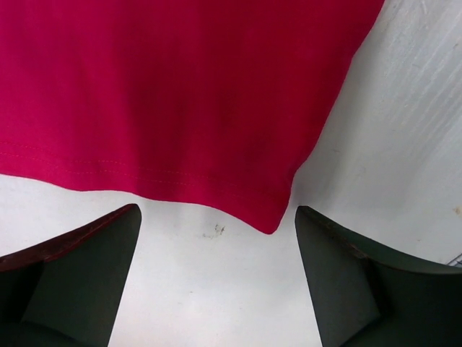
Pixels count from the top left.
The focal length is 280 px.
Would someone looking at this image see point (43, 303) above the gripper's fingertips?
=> No.
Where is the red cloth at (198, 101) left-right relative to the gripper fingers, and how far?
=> Left: 7 mm.
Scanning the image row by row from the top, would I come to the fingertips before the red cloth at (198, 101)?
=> No.
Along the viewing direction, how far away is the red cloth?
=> Roughly 119 mm.
